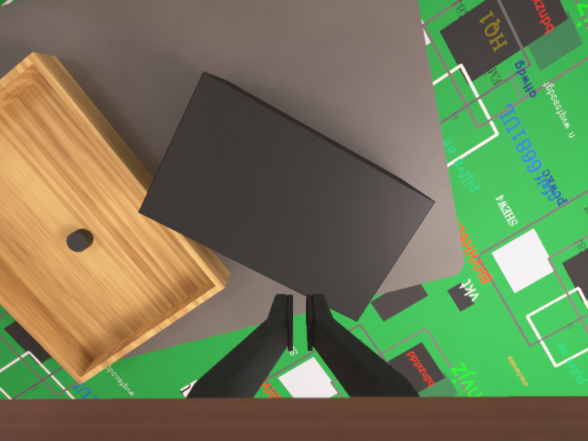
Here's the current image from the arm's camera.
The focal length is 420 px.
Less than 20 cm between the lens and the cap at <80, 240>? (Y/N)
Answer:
N
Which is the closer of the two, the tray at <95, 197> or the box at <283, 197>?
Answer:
The box
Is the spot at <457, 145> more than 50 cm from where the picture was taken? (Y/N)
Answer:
N
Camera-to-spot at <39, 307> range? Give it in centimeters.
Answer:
~39.8 cm
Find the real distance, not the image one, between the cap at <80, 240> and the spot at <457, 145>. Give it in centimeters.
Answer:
~34.4 cm
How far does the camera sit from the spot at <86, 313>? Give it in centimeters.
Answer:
~40.4 cm
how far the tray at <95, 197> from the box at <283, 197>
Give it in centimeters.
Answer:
~19.4 cm
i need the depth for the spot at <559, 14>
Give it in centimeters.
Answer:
~33.9 cm
